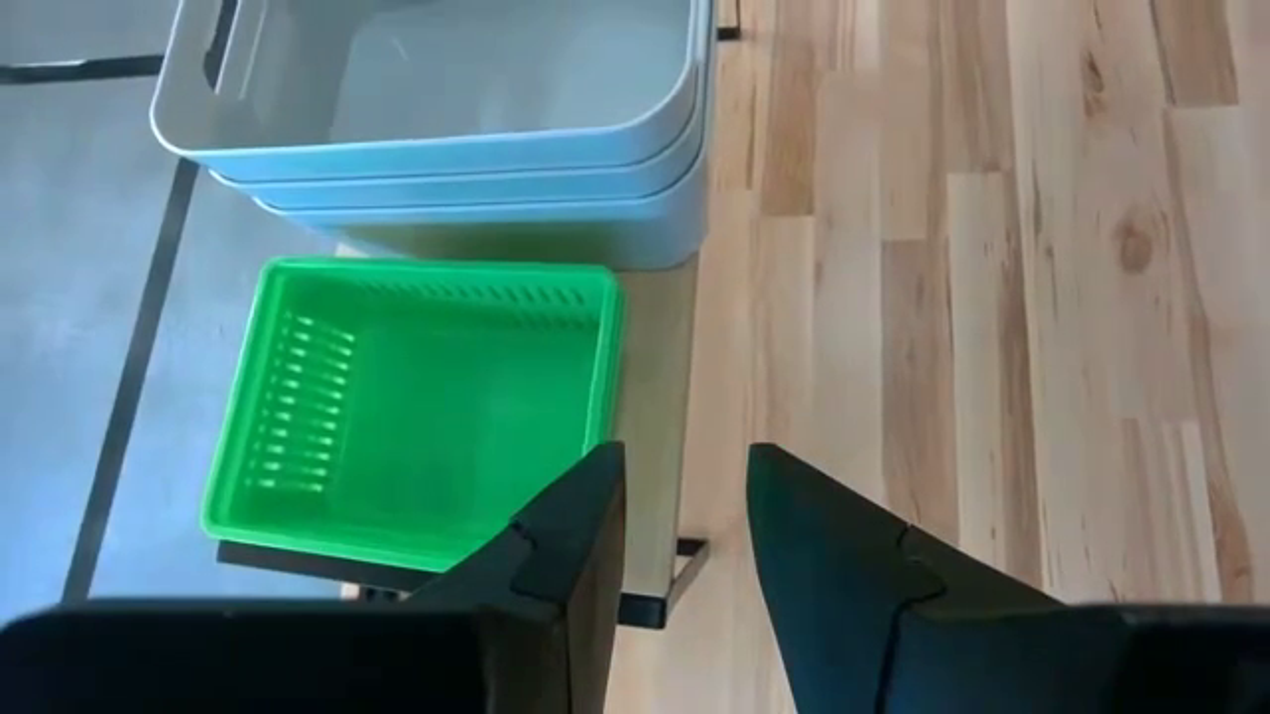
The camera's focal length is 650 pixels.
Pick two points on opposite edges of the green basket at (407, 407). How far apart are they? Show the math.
True size ≈ 11.7 cm
Opposite edges: (391, 565), (437, 263)
Apparent size = √((437 - 391)² + (565 - 263)²) = 305 px
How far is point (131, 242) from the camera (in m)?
1.662
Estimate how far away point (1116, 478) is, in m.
0.376
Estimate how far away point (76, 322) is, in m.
1.637
